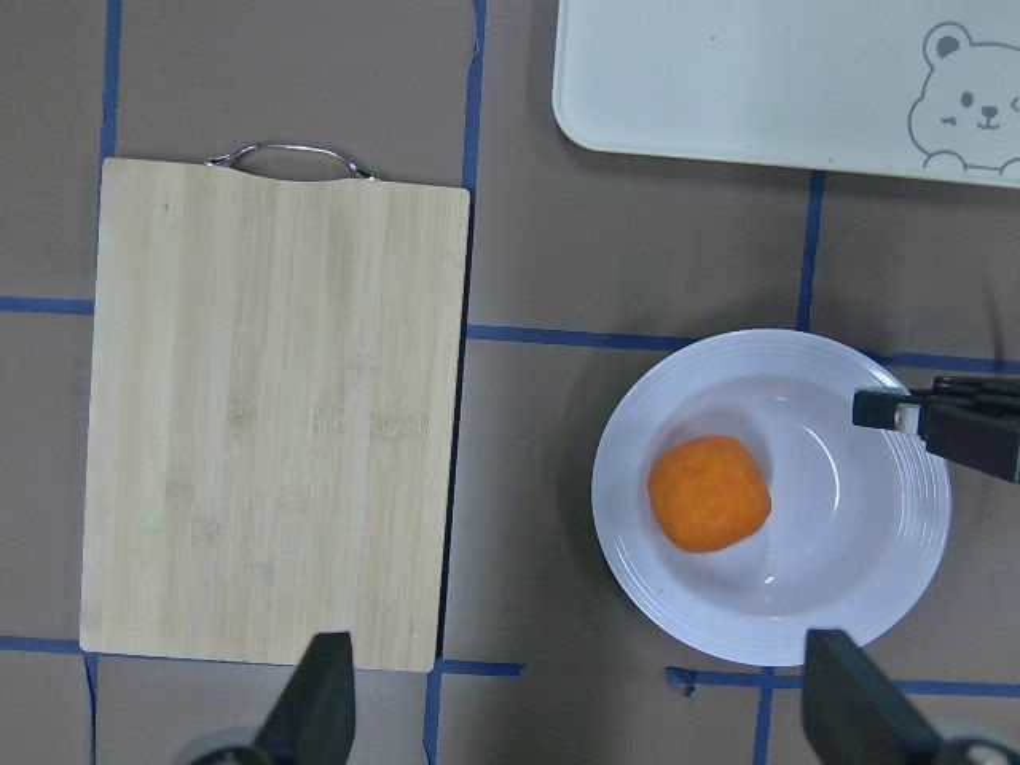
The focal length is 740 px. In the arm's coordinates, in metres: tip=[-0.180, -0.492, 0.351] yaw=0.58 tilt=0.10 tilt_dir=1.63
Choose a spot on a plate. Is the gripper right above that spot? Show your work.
Plate: at (845, 557)
Going straight down, the gripper lands at: (511, 456)
Offset right in the image ≈ 0.232 m
Offset up in the image ≈ -0.077 m
Image right, in the arm's axes = (cos(yaw), sin(yaw)) = (cos(0.58), sin(0.58)) = (0.836, 0.548)
Image up, in the arm's axes = (-sin(yaw), cos(yaw)) = (-0.548, 0.836)
Move = offset right × image right + offset up × image up = 0.232 × (0.836, 0.548) + (-0.077) × (-0.548, 0.836) = (0.236, 0.063) m
Target = tip + move = (-0.180, -0.492) + (0.236, 0.063) = (0.056, -0.429) m
Length of the move = √(0.236² + 0.063²) = 0.244 m
Lined up (within 0.02 m)? 0.244 ≥ 0.02, so no
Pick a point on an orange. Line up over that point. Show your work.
Orange: at (710, 498)
Going straight down, the gripper lands at: (511, 456)
Offset right in the image ≈ 0.124 m
Offset up in the image ≈ -0.025 m
Image right, in the arm's axes = (cos(yaw), sin(yaw)) = (cos(0.58), sin(0.58)) = (0.836, 0.548)
Image up, in the arm's axes = (-sin(yaw), cos(yaw)) = (-0.548, 0.836)
Move = offset right × image right + offset up × image up = 0.124 × (0.836, 0.548) + (-0.025) × (-0.548, 0.836) = (0.117, 0.047) m
Target = tip + move = (-0.180, -0.492) + (0.117, 0.047) = (-0.063, -0.445) m
Length of the move = √(0.117² + 0.047²) = 0.126 m
Lined up already (within 0.02 m)? 0.126 ≥ 0.02, so no
